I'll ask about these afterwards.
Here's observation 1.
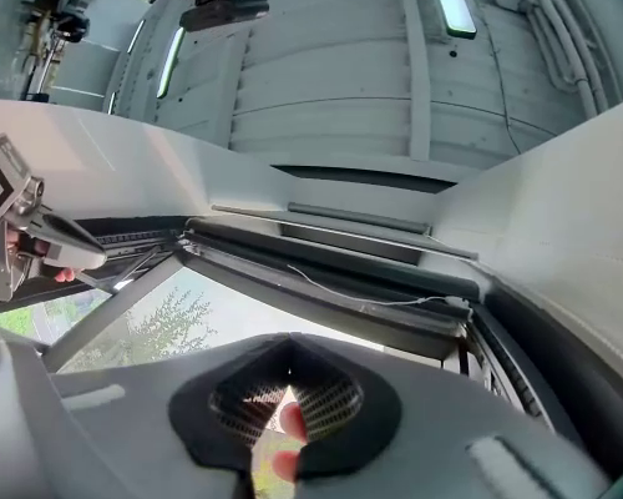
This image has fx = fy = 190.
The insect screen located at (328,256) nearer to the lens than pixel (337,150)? yes
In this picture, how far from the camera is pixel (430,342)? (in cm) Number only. 26.4
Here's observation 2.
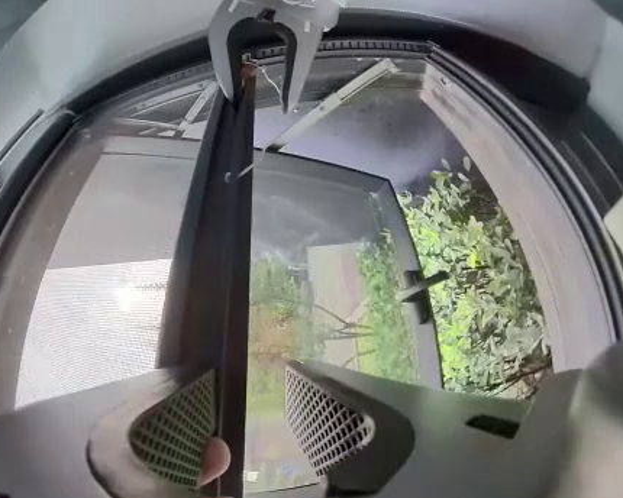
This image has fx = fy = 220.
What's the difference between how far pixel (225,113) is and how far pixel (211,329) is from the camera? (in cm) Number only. 7.8
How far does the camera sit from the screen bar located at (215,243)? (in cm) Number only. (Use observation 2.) 12.3
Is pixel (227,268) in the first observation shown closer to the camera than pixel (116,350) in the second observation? no
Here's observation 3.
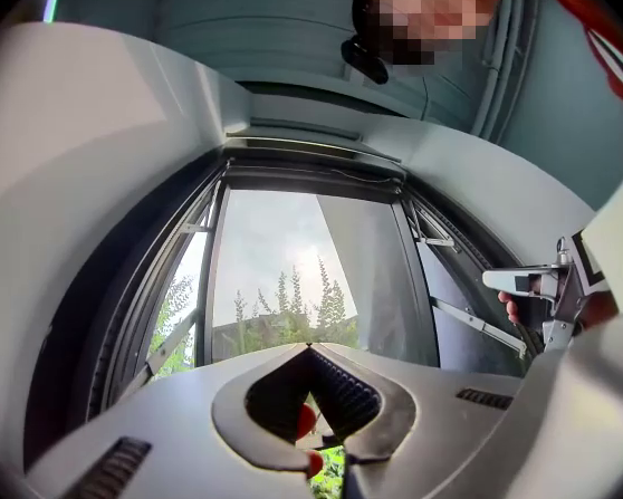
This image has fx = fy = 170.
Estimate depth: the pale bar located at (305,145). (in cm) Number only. 58.7
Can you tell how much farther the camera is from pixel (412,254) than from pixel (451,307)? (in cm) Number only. 15.3
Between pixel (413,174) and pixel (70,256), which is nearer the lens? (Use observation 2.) pixel (70,256)
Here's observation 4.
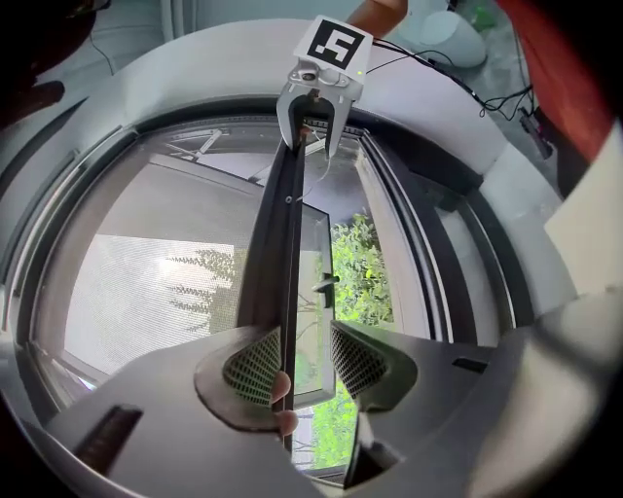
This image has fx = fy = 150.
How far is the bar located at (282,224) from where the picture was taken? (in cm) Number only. 13.3
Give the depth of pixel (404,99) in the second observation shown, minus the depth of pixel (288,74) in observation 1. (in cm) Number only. -84.2
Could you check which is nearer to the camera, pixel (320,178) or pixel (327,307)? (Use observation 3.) pixel (327,307)
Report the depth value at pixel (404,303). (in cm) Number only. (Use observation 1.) 26.6
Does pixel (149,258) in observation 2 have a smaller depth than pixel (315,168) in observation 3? yes
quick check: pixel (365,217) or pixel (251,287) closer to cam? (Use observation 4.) pixel (251,287)
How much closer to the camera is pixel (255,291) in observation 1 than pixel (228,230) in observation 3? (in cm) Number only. 10.1
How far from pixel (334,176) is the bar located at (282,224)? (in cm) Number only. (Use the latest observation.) 47.0
